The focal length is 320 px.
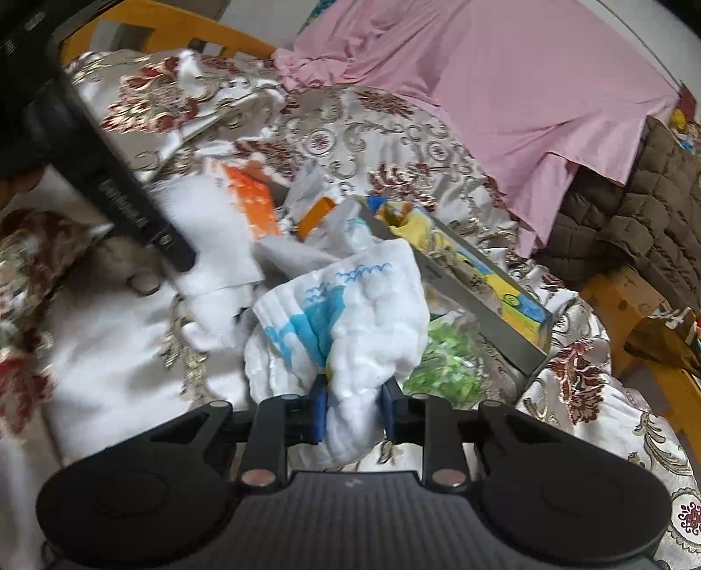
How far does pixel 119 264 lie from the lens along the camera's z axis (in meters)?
0.16

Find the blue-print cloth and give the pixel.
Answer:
(346, 307)

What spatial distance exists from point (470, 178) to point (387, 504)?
75.0 cm

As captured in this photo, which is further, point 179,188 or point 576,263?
point 576,263

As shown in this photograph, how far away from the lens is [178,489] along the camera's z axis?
0.151 ft

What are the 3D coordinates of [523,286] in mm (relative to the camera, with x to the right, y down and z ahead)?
(345, -37, 600)

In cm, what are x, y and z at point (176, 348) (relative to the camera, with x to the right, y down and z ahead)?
(-10.6, 2.6, 17.2)

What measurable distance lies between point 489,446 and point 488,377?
0.27 meters

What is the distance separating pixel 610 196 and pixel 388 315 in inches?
34.74

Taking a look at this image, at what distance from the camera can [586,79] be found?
0.74 metres

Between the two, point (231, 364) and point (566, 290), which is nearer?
point (231, 364)

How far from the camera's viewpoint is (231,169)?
291mm

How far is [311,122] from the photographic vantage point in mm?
596

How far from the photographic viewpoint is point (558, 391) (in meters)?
0.30

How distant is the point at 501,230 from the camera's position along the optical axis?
2.256 feet

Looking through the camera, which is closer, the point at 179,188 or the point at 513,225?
the point at 179,188

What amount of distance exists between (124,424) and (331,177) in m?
0.55

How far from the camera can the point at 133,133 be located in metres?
0.23
